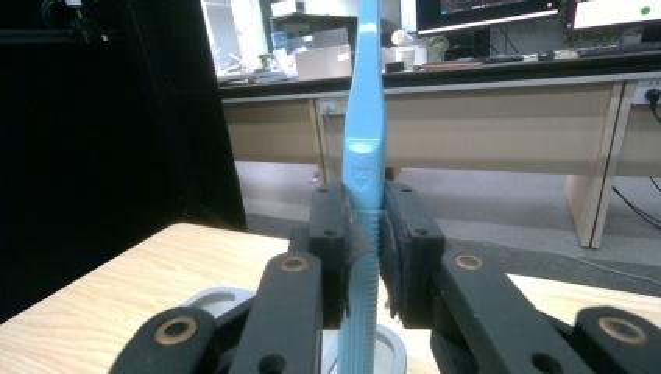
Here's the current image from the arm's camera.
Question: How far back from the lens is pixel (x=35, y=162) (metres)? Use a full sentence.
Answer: The camera is separated from pixel (x=35, y=162) by 0.99 m.

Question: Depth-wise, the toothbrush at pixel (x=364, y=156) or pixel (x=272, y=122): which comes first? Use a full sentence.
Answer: Looking at the toothbrush at pixel (x=364, y=156) and pixel (x=272, y=122), the camera sits closer to the toothbrush at pixel (x=364, y=156).

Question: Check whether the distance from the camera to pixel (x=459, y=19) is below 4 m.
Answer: yes

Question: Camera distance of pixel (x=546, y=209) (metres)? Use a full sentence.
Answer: From where the picture was taken, pixel (x=546, y=209) is about 1.79 m away.

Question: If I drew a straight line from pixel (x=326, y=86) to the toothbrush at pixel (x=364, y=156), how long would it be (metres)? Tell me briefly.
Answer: Straight-line distance, pixel (x=326, y=86) to the toothbrush at pixel (x=364, y=156): 1.11 m.

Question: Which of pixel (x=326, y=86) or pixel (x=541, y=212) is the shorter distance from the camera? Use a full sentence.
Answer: For pixel (x=326, y=86) versus pixel (x=541, y=212), closer to the camera is pixel (x=326, y=86).

